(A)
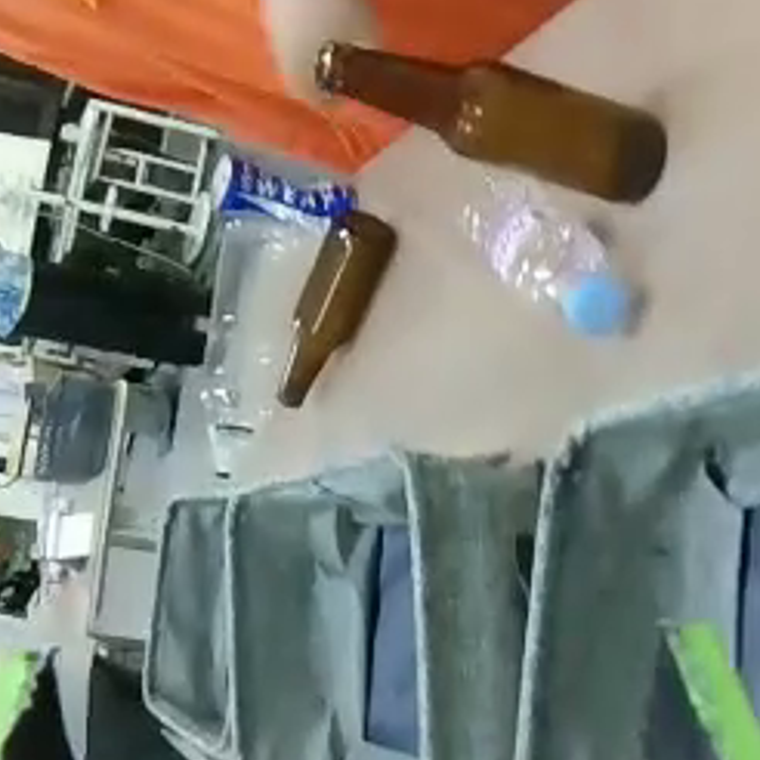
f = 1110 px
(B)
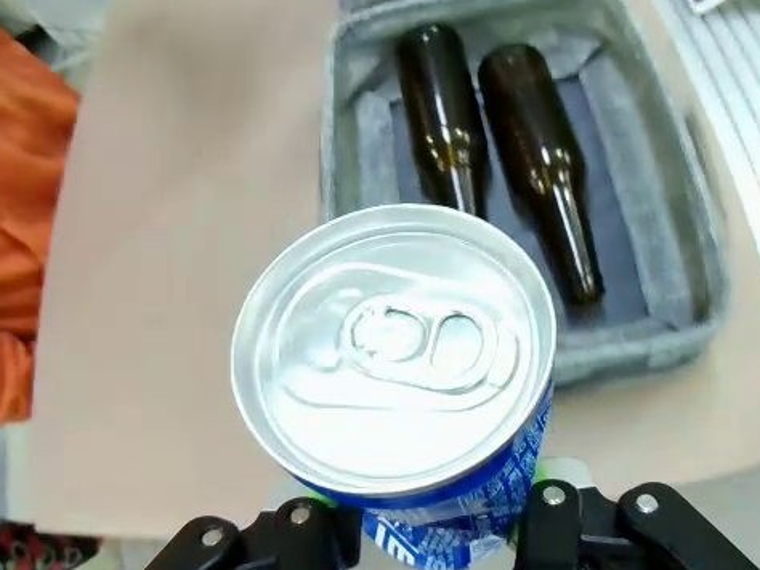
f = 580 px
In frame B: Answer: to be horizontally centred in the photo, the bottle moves left.
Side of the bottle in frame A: right.
